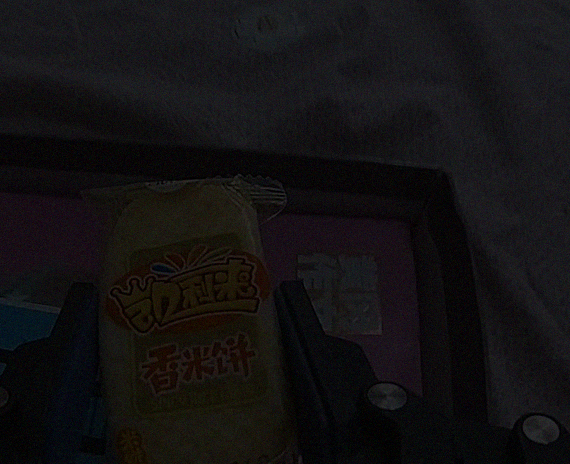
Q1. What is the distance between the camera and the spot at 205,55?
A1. 241 mm.

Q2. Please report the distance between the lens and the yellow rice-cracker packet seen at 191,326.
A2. 108 mm.

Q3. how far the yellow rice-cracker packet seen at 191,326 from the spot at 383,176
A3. 109 mm.

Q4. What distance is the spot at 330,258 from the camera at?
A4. 197 mm.

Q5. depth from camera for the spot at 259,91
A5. 232 mm.

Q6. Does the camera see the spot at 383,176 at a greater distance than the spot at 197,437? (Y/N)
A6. Y.

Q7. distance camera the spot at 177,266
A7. 117 mm.

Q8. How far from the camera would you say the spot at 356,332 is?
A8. 183 mm.

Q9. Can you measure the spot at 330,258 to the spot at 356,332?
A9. 30 mm.

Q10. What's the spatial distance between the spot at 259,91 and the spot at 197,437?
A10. 172 mm.

